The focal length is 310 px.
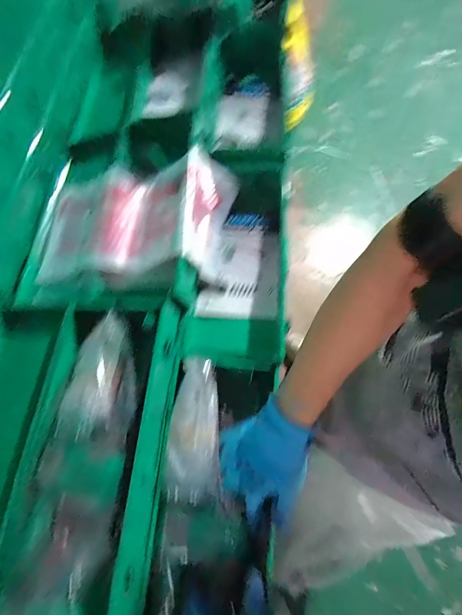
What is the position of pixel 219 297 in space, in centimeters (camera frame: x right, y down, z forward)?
(-2.0, -1.8, 53.1)

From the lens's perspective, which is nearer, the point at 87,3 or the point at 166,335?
the point at 166,335

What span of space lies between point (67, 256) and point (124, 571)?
0.448 m

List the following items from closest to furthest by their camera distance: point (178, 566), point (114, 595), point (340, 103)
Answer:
point (114, 595) < point (178, 566) < point (340, 103)

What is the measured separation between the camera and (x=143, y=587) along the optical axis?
336 mm

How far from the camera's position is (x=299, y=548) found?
0.748m

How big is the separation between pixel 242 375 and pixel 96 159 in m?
0.474

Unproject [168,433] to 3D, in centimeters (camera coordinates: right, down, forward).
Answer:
(-8.5, 17.2, 41.8)

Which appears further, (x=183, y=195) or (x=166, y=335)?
(x=183, y=195)

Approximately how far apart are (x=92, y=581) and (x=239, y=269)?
1.497ft

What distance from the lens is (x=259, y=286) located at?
1.694 feet

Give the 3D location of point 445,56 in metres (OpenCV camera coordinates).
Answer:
(1.147, -1.340, 1.640)

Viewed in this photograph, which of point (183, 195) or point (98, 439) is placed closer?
point (98, 439)

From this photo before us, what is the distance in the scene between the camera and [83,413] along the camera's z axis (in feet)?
1.277

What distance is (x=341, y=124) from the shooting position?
1.570m

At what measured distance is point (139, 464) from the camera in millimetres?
387

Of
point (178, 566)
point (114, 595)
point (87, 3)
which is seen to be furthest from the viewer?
point (87, 3)

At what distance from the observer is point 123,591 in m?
0.325

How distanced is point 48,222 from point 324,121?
148.1 cm

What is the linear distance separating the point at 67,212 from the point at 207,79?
0.400 metres

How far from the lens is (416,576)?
3.221 feet

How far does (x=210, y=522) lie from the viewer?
386 millimetres

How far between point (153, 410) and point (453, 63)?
7.448 feet
